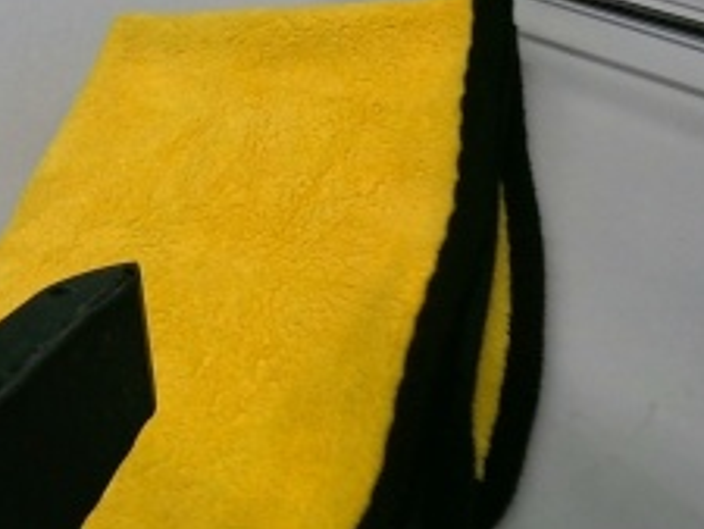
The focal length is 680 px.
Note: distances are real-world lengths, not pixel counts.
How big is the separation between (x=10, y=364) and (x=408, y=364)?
0.106m

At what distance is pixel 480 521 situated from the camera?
0.144 meters

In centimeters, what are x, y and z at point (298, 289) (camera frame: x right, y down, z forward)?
(-1.4, 0.7, 18.2)

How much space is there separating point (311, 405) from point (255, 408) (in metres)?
0.014

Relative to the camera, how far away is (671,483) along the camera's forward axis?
0.457ft

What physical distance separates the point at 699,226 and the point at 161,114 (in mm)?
172

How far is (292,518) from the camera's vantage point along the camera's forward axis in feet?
0.497

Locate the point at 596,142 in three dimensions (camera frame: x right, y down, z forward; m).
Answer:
(0.073, -0.036, 0.197)

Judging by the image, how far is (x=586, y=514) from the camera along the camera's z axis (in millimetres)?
140

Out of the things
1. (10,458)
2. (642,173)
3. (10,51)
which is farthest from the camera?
(10,51)

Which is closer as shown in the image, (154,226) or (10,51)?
(154,226)

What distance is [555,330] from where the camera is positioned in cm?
16.6

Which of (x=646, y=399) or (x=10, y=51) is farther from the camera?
(x=10, y=51)

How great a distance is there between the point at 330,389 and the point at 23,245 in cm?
10.9

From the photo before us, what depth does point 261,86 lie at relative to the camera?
0.753ft

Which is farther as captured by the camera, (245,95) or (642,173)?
(245,95)

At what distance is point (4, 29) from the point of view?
1.031 ft

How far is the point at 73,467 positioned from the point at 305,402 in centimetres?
9.1

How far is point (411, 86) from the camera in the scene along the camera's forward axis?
0.216 metres

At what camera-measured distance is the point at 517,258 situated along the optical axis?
0.179 metres

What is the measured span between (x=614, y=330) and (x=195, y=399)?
0.104 m

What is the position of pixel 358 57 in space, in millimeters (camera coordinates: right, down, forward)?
(2, -69, 226)

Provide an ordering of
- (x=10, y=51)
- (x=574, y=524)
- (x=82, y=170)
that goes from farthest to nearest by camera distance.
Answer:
(x=10, y=51), (x=82, y=170), (x=574, y=524)
